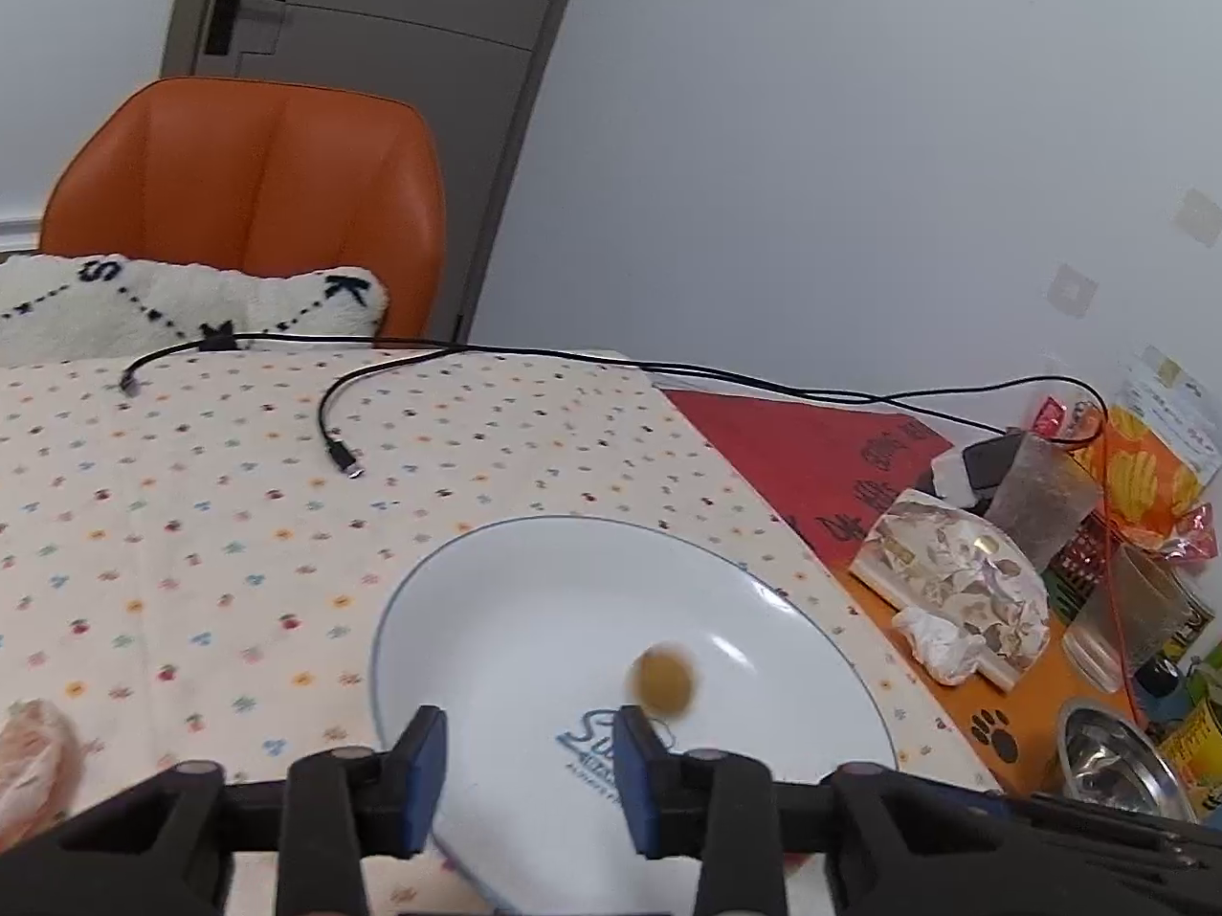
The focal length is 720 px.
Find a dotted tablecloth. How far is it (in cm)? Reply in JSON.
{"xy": [62, 528], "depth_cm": 26.9}
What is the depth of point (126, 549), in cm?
27.2
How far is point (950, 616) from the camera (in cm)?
38.5
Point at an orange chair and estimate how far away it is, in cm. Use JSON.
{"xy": [254, 203], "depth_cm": 70.1}
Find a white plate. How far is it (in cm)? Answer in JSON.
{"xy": [541, 605], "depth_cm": 29.6}
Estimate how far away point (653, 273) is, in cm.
122.4
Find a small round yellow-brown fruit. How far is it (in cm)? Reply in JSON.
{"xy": [665, 679], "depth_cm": 27.7}
